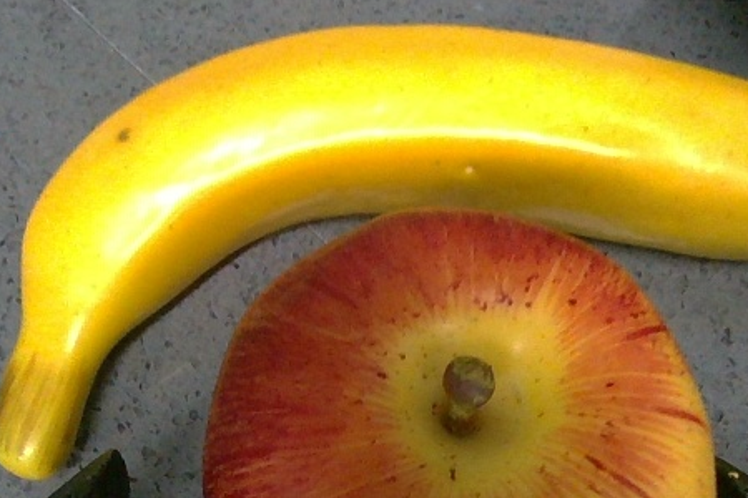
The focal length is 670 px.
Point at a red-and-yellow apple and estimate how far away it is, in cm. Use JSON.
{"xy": [467, 480], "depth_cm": 7.4}
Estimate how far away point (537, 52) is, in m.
0.14
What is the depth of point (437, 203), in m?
0.15
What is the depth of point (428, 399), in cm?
8.1
